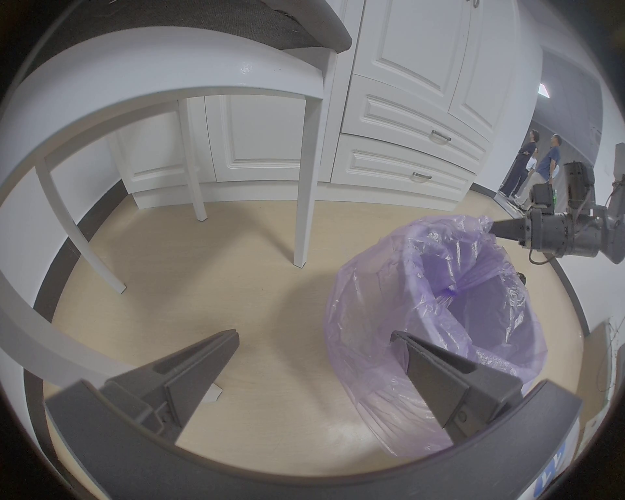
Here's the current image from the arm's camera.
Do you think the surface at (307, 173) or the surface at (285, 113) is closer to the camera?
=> the surface at (307, 173)
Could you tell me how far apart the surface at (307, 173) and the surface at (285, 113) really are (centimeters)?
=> 31.4 cm
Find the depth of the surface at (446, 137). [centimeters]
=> 46.4 cm
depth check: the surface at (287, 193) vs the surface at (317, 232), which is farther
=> the surface at (287, 193)
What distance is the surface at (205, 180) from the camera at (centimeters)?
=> 49.6 cm
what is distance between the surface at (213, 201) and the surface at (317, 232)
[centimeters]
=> 41.5 cm
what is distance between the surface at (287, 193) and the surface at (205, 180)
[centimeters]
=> 29.6 cm
